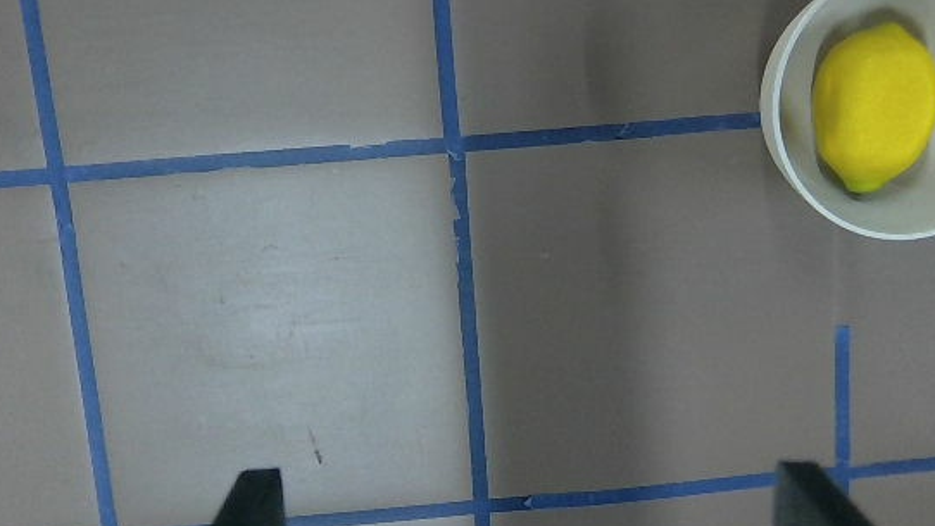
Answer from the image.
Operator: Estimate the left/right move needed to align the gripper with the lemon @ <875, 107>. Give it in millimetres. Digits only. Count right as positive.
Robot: +215
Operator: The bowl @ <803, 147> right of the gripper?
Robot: yes
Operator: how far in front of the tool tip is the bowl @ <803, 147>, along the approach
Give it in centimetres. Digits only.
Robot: 34.0
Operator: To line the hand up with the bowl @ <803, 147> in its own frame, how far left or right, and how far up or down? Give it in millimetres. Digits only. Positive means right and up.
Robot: (+199, +51)
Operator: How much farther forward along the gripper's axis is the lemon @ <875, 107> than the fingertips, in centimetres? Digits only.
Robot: 28.7
